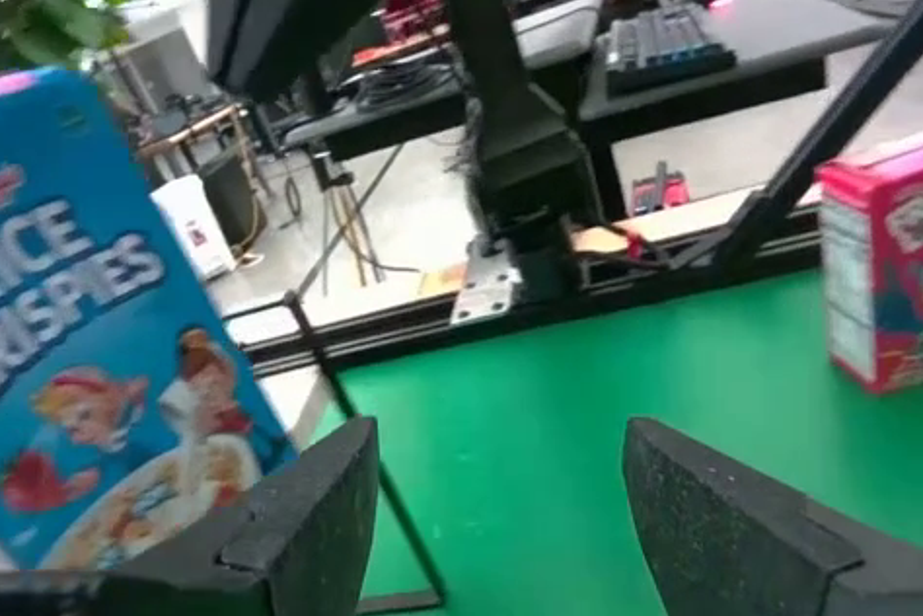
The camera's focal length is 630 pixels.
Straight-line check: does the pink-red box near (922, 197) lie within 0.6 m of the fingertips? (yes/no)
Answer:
yes
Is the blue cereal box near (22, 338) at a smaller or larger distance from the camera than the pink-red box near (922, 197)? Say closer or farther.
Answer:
closer
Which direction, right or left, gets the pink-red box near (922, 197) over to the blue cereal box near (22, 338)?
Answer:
left
